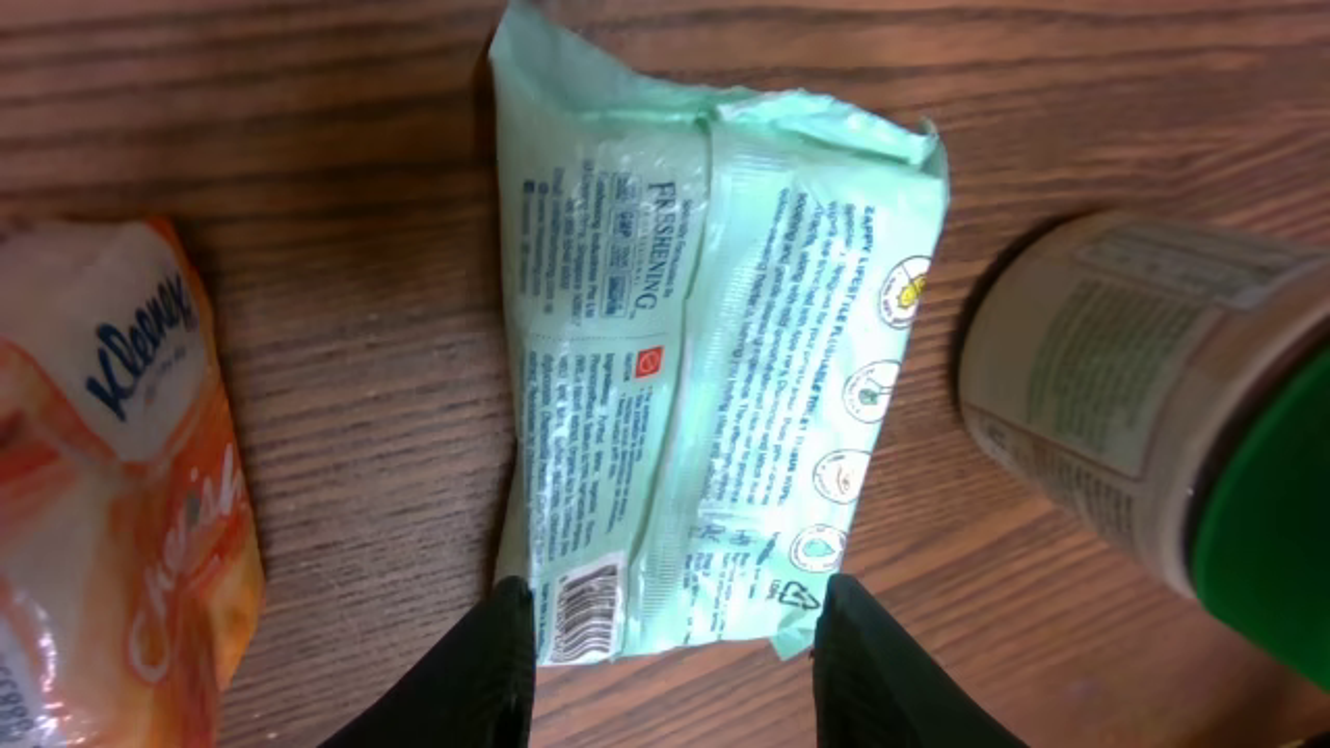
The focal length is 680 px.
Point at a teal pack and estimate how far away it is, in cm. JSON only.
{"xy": [722, 210], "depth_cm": 10.2}
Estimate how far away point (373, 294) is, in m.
0.117
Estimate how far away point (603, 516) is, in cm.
12.4
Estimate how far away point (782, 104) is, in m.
0.102
